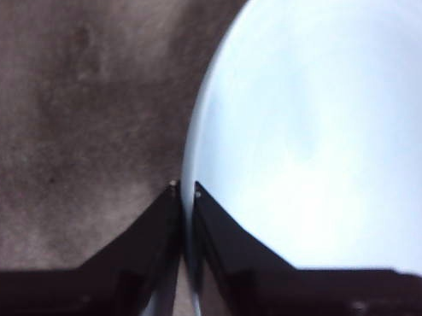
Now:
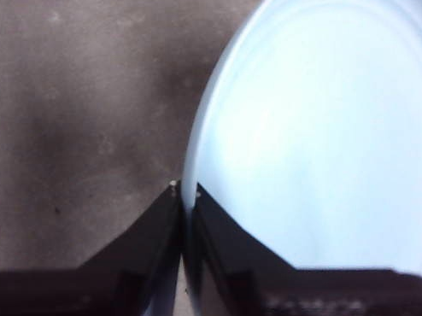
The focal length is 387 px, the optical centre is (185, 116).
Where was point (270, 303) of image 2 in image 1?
on the gripper
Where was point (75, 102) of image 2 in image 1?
out of view
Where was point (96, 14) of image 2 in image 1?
out of view
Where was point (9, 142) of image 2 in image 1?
out of view
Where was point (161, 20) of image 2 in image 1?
out of view
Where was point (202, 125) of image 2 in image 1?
moved
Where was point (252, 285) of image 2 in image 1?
on the gripper
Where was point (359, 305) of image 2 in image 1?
on the gripper
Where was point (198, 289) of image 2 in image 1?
on the gripper
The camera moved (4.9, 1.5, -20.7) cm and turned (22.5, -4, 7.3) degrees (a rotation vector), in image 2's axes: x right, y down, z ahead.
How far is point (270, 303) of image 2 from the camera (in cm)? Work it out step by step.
In image 1: it moves with the camera, so can't triangulate
Depth ≈ 5.2 cm
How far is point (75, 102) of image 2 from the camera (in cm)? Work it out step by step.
In image 1: out of view, so can't triangulate
Depth ≈ 37.1 cm
